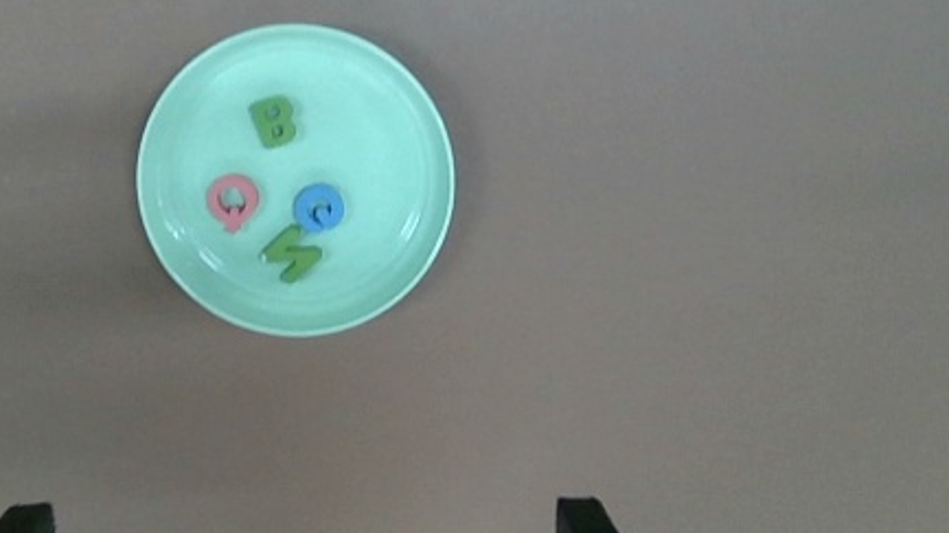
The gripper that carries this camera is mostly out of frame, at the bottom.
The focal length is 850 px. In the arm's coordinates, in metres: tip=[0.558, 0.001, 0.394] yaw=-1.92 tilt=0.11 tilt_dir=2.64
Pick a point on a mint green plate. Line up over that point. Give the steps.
Mint green plate: at (345, 121)
Spot straight below the gripper: (349, 161)
Gap right in the picture ≈ -0.003 m
Gap up in the picture ≈ 0.026 m
Picture right, in the arm's axes = (cos(yaw), sin(yaw)) = (cos(-1.92), sin(-1.92)) = (-0.342, -0.940)
Picture up, in the arm's axes = (-sin(yaw), cos(yaw)) = (0.940, -0.342)
Move = gap right × picture right + gap up × picture up = -0.003 × (-0.342, -0.940) + 0.026 × (0.940, -0.342) = (0.025, -0.006) m
Goal = tip + move = (0.558, 0.001) + (0.025, -0.006) = (0.583, -0.005) m
Length of the move = √(0.025² + (-0.006)²) = 0.026 m
Lined up before the move (within 0.02 m)? 0.026 ≥ 0.02, so no
